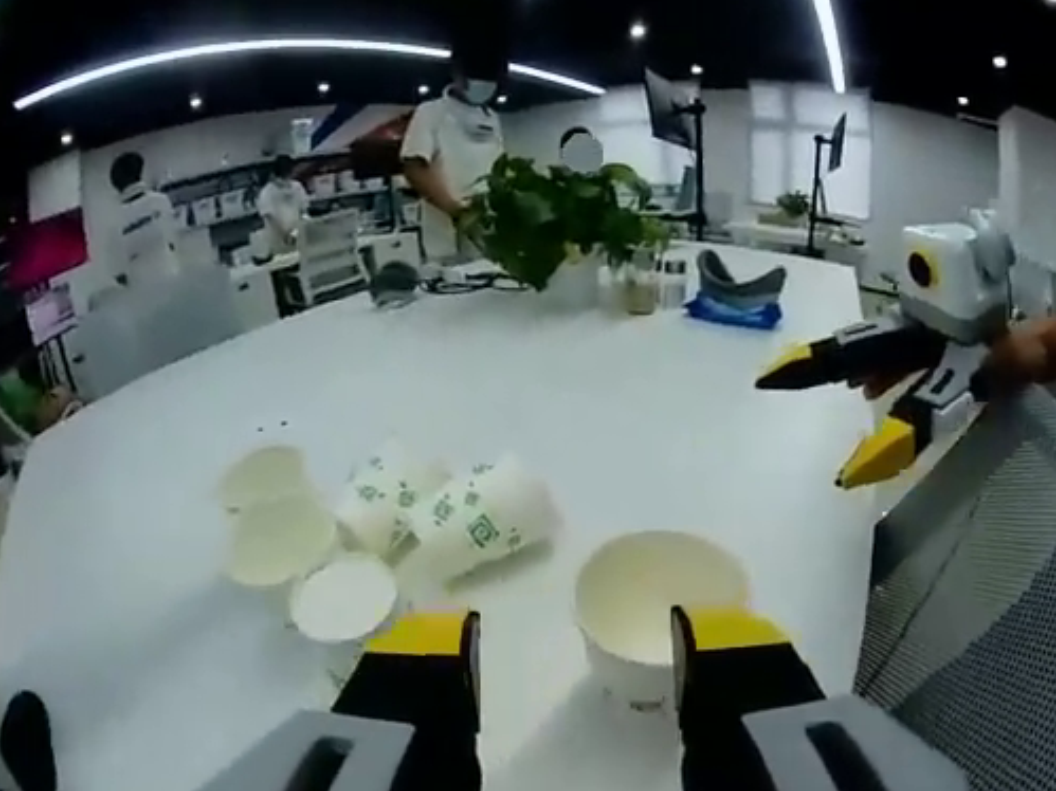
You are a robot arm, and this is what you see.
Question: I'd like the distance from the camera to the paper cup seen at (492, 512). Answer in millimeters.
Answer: Estimated at 263 mm.

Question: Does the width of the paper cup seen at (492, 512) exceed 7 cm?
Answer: no

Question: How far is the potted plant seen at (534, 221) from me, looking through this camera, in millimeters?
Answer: Maybe 695 mm.

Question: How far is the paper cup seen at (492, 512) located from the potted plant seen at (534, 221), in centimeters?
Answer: roughly 56.5 cm

